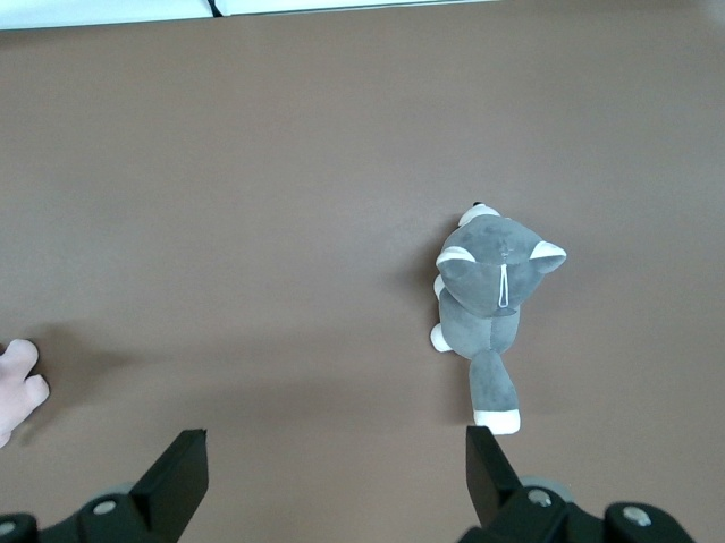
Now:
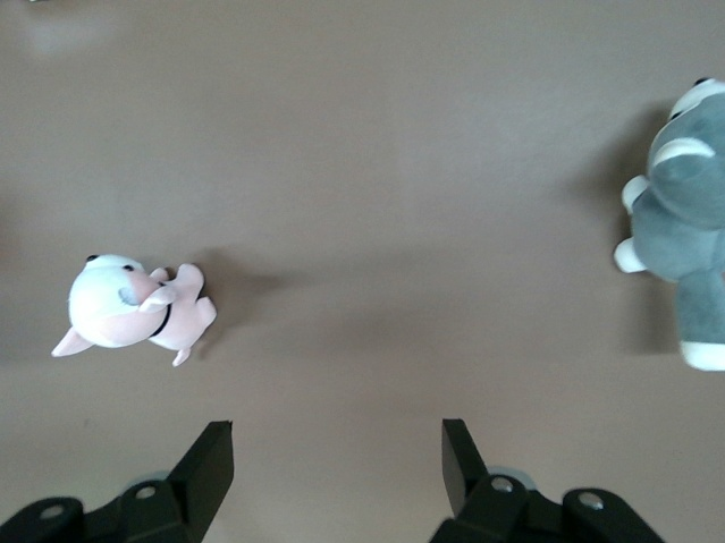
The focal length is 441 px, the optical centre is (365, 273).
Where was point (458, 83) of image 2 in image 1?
[301, 186]
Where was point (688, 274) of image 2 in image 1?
[476, 354]
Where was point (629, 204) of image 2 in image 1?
[437, 294]
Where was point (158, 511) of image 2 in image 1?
on the gripper
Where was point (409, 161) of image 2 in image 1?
[256, 249]
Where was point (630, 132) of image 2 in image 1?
[437, 236]
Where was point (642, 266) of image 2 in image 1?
[449, 347]
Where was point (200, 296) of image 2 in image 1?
[31, 374]
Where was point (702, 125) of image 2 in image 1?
[468, 237]
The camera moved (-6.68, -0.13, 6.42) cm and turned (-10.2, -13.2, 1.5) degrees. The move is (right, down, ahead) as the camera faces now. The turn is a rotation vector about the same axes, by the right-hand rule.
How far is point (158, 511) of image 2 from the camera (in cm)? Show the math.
Match in image 1: it moves with the camera, so can't triangulate
Estimated depth ≈ 10.1 cm
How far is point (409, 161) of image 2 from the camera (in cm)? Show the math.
Match in image 1: (256, 249)
Lens distortion: small
Without the rotation = (256, 249) rotated by (10.2, 13.2, -1.5) degrees = (357, 172)
Disparity in x = 357 - 409 = -52 px
Pixels from centre = 357 - 365 = -8 px
Depth = (focal length · move right - pixels from centre · move ahead) / disparity = (441 · (-6.68) - (-8) · 6.42) / (-52) = (-2945.88 - (-51.36)) / (-52) = -2894.52 / (-52) = 55.7 cm
